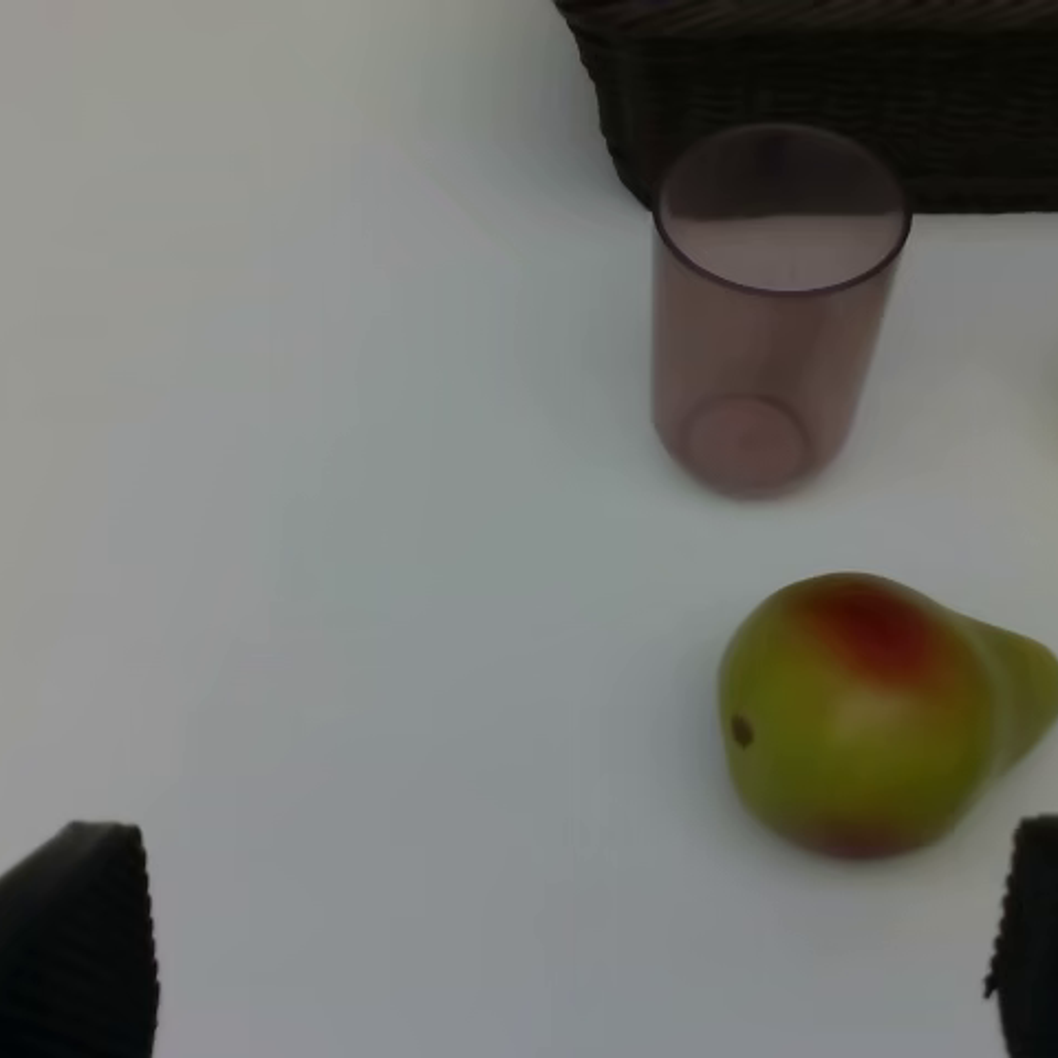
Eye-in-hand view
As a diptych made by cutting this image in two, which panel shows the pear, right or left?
Right.
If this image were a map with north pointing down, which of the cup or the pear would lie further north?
The pear.
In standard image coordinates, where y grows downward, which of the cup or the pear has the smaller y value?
The cup.
